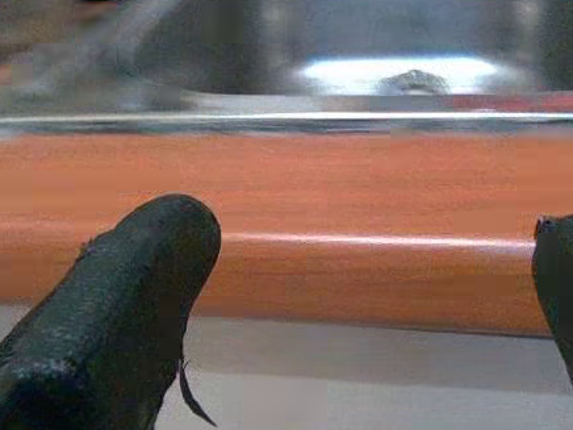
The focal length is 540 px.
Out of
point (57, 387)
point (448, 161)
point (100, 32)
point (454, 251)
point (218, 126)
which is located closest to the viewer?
point (57, 387)

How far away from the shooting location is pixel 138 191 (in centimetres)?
18.8

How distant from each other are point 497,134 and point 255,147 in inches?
3.50

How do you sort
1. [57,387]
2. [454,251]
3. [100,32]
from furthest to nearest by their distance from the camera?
[100,32], [454,251], [57,387]

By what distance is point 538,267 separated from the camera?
98mm

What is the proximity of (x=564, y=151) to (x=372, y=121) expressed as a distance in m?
0.07

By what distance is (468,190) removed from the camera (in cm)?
16.4

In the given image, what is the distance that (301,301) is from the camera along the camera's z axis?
0.17 metres

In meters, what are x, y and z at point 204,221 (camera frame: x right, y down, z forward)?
(-0.015, 0.001, 0.097)

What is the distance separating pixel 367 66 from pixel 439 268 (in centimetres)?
48.3

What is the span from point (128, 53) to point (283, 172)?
0.562ft

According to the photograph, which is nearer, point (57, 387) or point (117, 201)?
point (57, 387)

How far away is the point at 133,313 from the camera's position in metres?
0.07

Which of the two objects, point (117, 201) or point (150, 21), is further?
point (150, 21)

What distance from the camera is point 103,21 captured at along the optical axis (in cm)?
35.8

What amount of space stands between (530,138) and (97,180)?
0.515ft

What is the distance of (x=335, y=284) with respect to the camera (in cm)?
16.0

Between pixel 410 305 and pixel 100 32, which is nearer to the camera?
pixel 410 305

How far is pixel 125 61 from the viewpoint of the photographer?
297 millimetres

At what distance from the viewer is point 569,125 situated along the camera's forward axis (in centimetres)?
17.9

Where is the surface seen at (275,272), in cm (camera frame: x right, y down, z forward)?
(-0.3, 1.8, 16.2)

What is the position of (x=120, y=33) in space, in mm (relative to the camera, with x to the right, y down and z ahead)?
(-104, -114, 337)

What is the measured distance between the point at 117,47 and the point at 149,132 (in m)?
0.12
